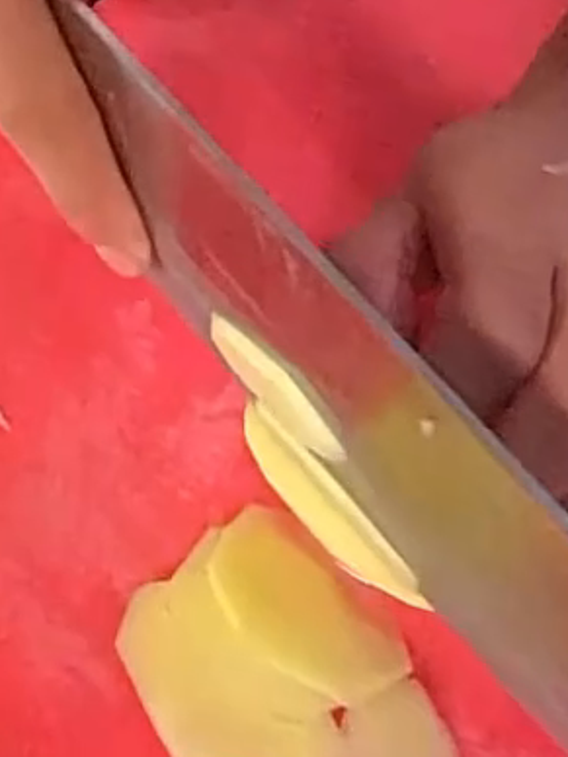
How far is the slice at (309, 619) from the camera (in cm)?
27.6
